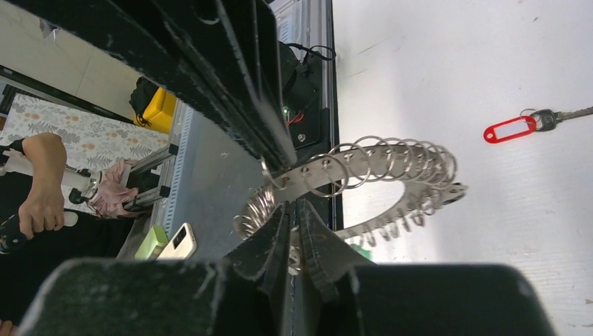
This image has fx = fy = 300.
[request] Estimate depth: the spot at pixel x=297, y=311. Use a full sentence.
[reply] The z-distance from the camera to the spot at pixel x=297, y=311 is 429 mm.
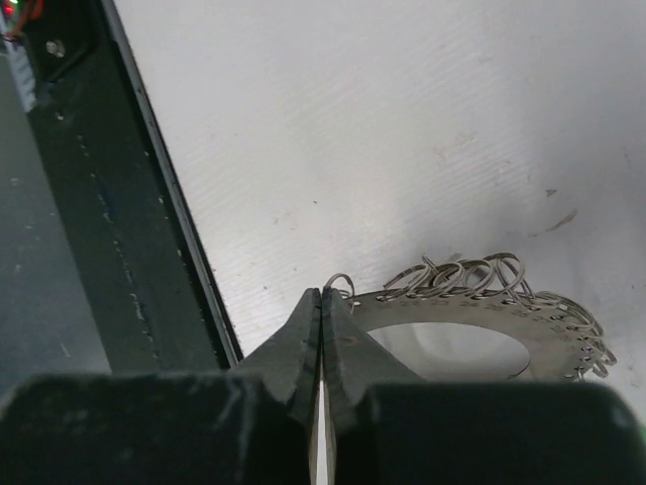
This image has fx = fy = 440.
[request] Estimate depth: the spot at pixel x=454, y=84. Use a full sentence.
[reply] The z-distance from the camera to the spot at pixel x=454, y=84 is 239 mm.
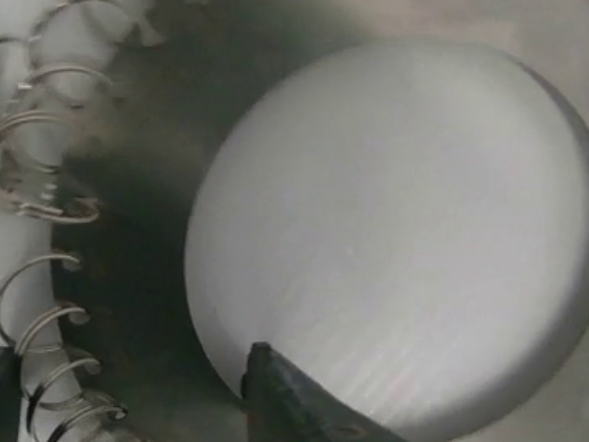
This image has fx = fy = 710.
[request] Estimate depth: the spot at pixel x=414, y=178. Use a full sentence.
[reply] The z-distance from the camera to the spot at pixel x=414, y=178 is 151 mm.
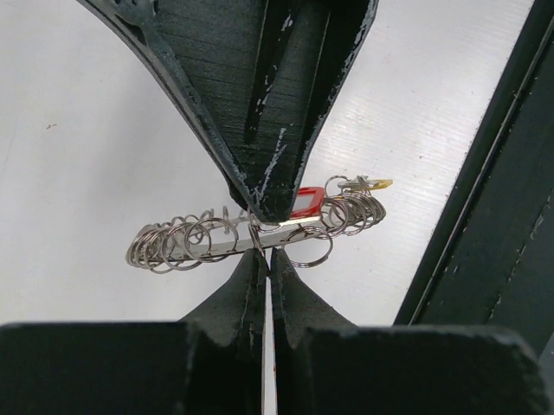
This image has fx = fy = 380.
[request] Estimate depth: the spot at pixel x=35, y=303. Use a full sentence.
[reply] The z-distance from the camera to the spot at pixel x=35, y=303 is 415 mm.
